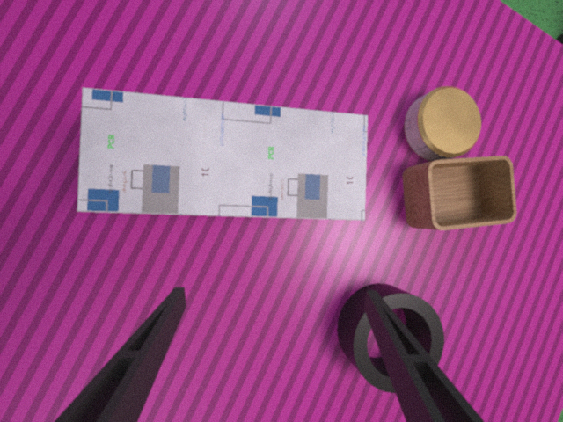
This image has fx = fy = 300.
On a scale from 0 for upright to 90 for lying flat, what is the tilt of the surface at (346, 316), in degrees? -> 0
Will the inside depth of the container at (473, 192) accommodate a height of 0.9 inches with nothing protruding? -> Yep
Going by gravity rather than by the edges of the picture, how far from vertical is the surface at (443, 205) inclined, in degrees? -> 90
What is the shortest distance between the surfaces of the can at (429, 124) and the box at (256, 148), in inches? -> 4.5
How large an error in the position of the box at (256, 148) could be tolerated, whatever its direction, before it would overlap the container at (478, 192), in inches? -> 4.4
